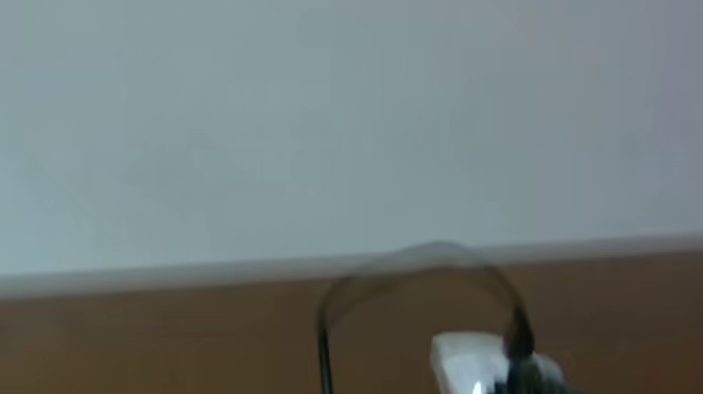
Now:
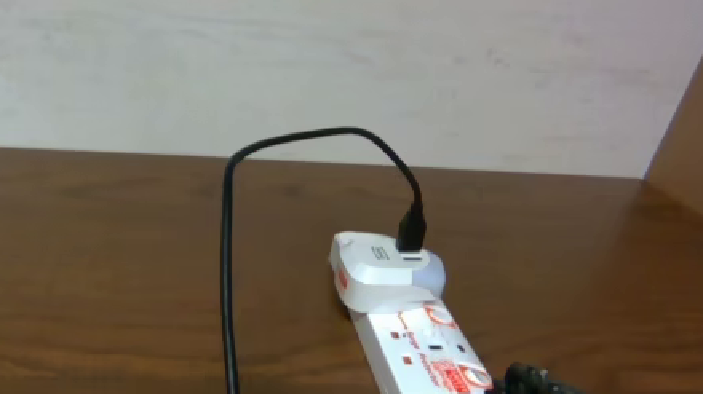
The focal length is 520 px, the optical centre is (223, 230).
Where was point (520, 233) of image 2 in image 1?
[646, 314]
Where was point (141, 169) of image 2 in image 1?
[231, 285]
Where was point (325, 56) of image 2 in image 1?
[396, 153]
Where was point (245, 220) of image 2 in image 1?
[339, 330]
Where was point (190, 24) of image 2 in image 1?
[262, 145]
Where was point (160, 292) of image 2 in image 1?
out of view
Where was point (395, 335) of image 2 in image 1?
out of view
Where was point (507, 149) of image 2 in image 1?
[611, 215]
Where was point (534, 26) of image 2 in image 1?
[614, 91]
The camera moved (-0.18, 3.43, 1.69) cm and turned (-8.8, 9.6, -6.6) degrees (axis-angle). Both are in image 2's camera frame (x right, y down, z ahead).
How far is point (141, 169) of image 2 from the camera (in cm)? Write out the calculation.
In image 1: (231, 285)
Lens distortion: small
With the camera's turn undone = (231, 285) rotated by (8.8, -9.6, 6.6) degrees = (142, 201)
Disparity in y = 201 - 169 = 32 px
Pixels from centre = 201 - 230 = -29 px
Depth = (focal length * move down - pixels from centre * move ahead) / disparity = (520 * 3.43 - (-29) * 1.69) / 32 = (1783.6 - (-49.01)) / 32 = 1832.61 / 32 = 57.3 cm
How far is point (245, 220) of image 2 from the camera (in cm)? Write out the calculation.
In image 1: (339, 330)
Lens distortion: small
With the camera's turn undone = (339, 330) rotated by (8.8, -9.6, 6.6) degrees = (242, 255)
Disparity in y = 255 - 220 = 35 px
Pixels from centre = 255 - 230 = 25 px
Depth = (focal length * move down - pixels from centre * move ahead) / disparity = (520 * 3.43 - 25 * 1.69) / 35 = (1783.6 - 42.25) / 35 = 1741.35 / 35 = 49.8 cm
